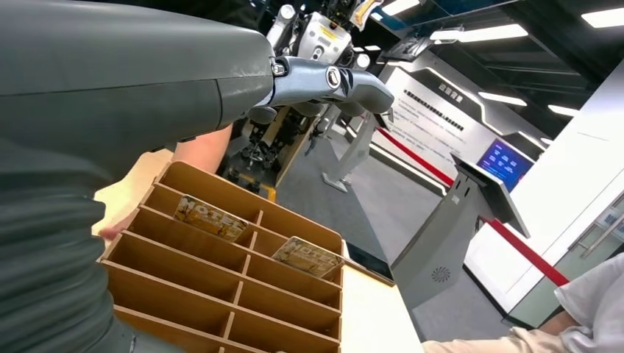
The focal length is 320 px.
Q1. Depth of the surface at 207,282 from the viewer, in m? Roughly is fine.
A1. The depth is 0.25 m.

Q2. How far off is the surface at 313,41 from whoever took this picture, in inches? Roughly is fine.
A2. It's about 69 in away.

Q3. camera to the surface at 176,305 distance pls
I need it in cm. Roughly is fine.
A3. 23 cm or so.

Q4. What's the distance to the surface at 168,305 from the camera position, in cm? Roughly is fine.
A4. About 23 cm from the camera.

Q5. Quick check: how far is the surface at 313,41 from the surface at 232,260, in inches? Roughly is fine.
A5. They're about 67 in apart.

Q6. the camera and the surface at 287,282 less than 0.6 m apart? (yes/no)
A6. yes

